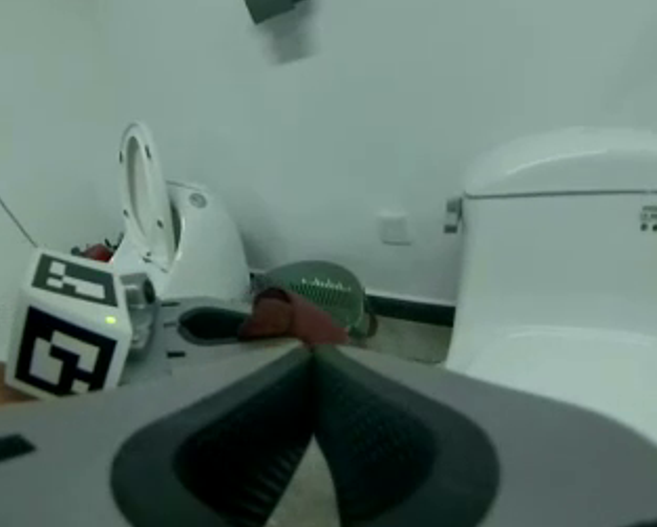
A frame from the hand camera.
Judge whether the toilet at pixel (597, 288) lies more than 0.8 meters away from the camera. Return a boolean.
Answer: false
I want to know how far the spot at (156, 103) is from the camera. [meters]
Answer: 1.042 meters
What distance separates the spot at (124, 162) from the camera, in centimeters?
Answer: 83.9 centimeters
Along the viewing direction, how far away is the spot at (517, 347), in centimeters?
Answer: 36.7 centimeters
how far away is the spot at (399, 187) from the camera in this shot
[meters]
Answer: 0.817 meters
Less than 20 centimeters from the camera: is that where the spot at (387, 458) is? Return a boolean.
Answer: true
